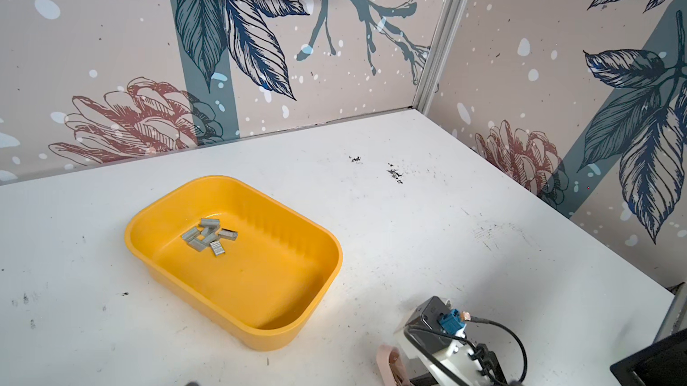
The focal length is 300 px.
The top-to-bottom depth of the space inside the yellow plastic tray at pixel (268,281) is 2.5in.
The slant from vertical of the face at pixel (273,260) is 90 deg.
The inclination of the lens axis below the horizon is 38 deg.
